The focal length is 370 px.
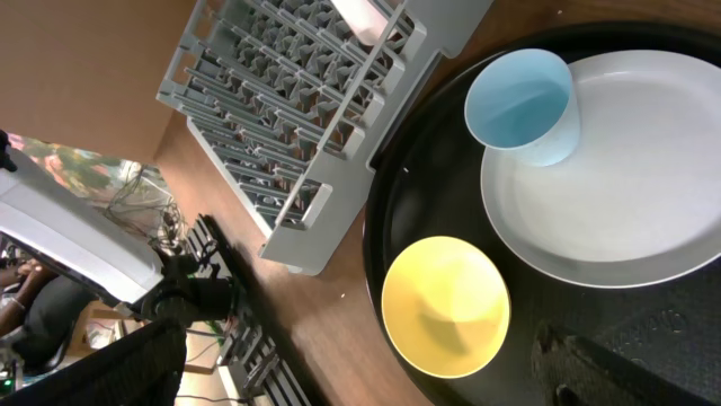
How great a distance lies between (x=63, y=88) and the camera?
72.1cm

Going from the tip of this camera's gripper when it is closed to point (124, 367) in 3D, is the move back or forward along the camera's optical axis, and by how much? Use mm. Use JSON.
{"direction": "back", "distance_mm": 23}

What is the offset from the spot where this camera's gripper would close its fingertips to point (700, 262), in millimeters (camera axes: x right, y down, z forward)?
(228, 5, 146)

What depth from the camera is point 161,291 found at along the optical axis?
0.456 m

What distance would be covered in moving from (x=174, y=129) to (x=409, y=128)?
691mm

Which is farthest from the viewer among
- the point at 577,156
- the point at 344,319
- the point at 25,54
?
the point at 25,54

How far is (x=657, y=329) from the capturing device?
26.1 cm

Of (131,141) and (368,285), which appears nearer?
(368,285)

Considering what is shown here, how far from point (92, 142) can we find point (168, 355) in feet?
3.035

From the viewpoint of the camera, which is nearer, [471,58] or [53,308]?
[471,58]

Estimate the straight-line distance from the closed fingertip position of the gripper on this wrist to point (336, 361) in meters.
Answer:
0.384

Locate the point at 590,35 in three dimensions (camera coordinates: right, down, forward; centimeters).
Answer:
(19.9, -14.2, 30.9)

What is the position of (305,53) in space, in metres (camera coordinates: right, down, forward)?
(-0.080, -0.231, 0.569)

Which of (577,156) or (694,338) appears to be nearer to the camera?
(694,338)

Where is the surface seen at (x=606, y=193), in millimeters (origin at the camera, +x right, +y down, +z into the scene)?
(202, -7, 294)

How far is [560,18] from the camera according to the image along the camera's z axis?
0.346 metres

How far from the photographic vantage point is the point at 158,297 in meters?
0.455

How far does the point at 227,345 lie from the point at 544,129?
1.674 ft

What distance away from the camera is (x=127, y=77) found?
0.776m

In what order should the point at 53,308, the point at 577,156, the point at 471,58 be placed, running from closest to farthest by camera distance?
the point at 577,156 < the point at 471,58 < the point at 53,308

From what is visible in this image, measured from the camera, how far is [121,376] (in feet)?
0.231

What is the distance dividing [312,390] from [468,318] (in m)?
0.230

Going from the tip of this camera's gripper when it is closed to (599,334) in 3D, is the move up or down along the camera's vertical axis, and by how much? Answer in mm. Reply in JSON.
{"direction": "down", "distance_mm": 68}

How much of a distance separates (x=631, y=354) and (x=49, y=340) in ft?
6.043

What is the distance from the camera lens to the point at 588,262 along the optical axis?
293 millimetres

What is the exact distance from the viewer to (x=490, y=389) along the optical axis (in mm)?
324

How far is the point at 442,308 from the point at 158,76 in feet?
2.598
